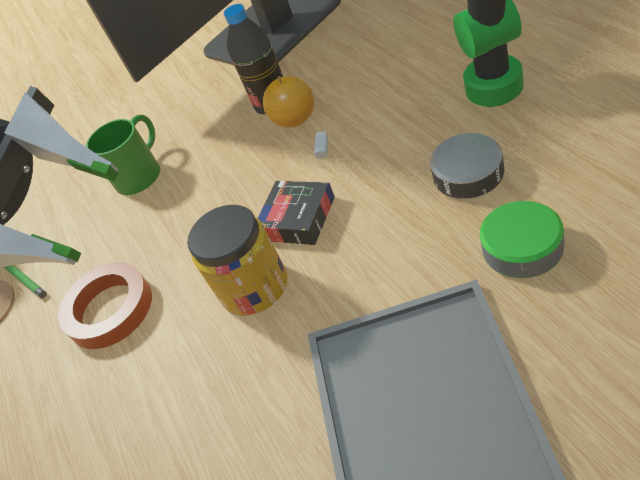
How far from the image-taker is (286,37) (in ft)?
3.74

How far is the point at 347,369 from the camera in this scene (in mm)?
699

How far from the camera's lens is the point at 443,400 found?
2.122 ft

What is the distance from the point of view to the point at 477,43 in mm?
824

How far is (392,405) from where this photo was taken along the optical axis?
658 mm

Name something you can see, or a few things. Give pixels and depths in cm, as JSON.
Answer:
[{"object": "can", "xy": [522, 239], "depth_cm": 70.2}, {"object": "plug", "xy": [321, 145], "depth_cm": 92.8}]

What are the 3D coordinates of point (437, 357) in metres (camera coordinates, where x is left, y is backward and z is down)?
(-0.117, -0.678, 0.117)

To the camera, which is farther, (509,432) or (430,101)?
(430,101)

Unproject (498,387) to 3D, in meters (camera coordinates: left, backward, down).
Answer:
(-0.168, -0.639, 0.139)

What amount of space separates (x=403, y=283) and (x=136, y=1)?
22.50 inches

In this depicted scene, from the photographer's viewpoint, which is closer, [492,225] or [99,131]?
[492,225]

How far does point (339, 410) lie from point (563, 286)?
0.26 meters

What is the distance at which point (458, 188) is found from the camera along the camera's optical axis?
0.79 m

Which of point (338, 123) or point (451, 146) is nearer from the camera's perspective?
point (451, 146)

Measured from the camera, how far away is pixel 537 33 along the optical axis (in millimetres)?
972

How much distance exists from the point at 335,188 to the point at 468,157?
178 mm

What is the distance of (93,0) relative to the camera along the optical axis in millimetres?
926

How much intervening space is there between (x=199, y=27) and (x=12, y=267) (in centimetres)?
45.9
